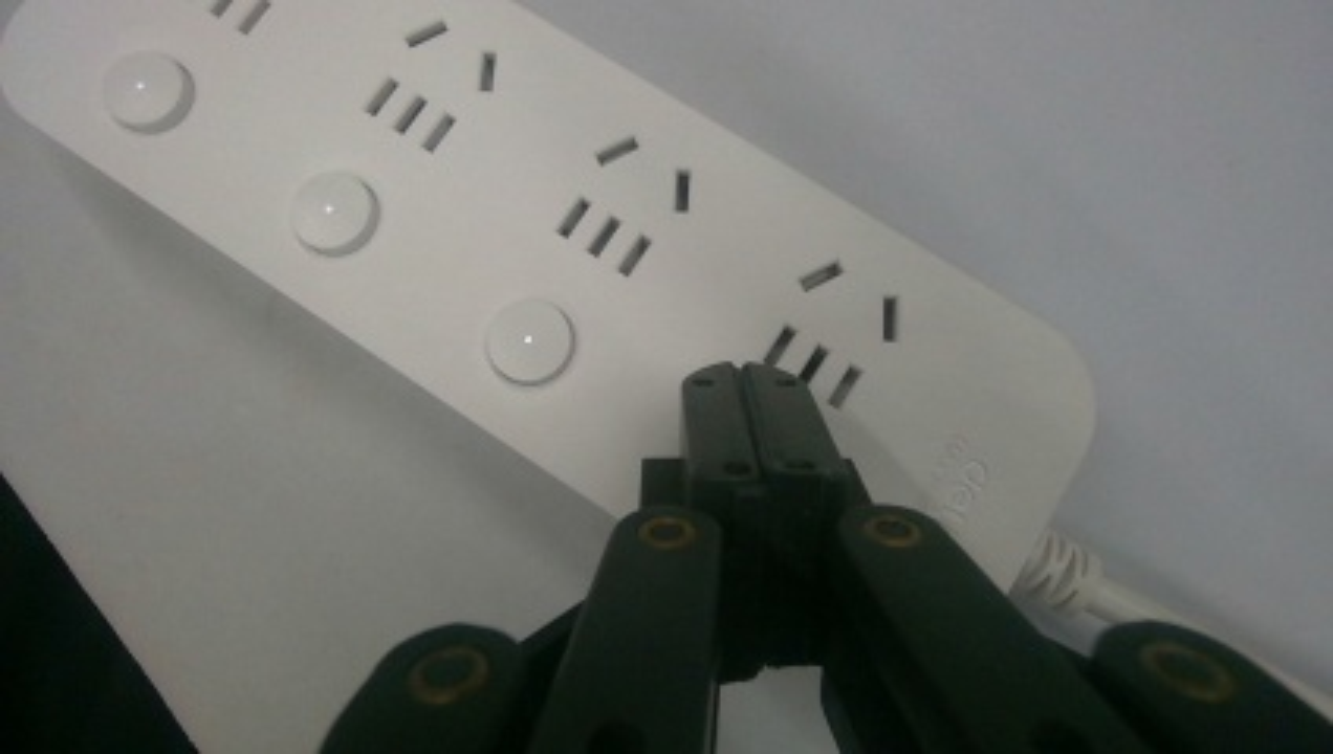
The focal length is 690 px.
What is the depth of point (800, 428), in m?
0.081
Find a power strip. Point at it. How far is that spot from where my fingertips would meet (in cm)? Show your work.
Where the fingertips would meet: at (719, 416), depth ~ 11.2 cm
Power strip: at (536, 230), depth ~ 11.8 cm
Ahead = object depth - fingertip depth = 11.8 - 11.2 = 0.6 cm
Right of the fingertips ~ -3.1 cm
Down from the fingertips ~ -3.2 cm
Total distance = sqrt(ahead**2 + right**2 + down**2) = sqrt(0.6**2 + (-3.1)**2 + (-3.2)**2) = 4.5 cm
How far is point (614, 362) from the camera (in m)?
0.115
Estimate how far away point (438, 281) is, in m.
0.118
